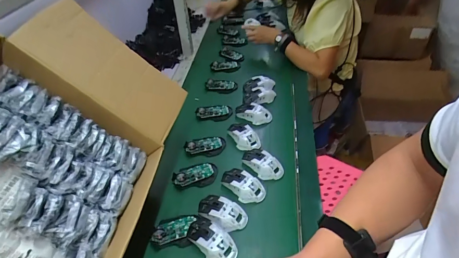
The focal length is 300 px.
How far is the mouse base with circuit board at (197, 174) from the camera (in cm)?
76.1
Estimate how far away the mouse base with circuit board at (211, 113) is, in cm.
94.1
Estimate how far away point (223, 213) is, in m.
0.65
